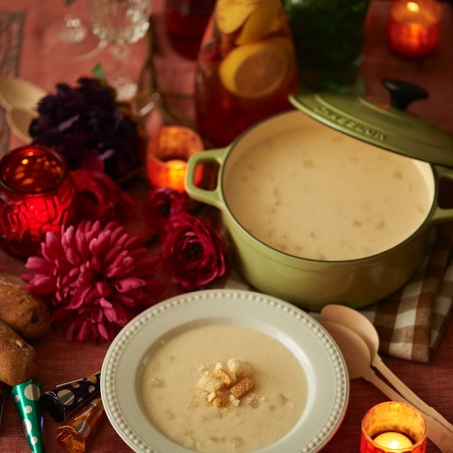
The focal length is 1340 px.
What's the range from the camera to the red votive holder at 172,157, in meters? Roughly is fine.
Approximately 1.43 meters.
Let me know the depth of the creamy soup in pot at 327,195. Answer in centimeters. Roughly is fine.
Approximately 135 centimeters.
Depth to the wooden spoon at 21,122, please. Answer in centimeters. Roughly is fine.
Approximately 148 centimeters.
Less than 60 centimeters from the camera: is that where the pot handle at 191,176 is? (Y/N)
N.
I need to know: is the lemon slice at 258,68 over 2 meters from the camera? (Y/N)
N.
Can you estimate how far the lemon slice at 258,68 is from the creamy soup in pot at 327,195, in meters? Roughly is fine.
Approximately 0.16 meters.
